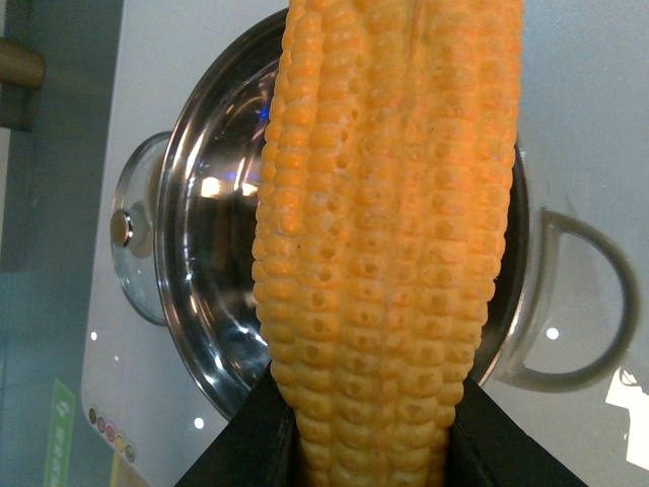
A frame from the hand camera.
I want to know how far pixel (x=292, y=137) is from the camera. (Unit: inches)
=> 2.7 in
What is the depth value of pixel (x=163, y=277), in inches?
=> 12.0 in
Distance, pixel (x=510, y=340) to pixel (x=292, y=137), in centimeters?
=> 13.2 cm
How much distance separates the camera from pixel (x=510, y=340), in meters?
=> 0.159 m
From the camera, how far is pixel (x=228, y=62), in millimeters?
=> 261 mm
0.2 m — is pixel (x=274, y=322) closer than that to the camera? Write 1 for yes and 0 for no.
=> 1
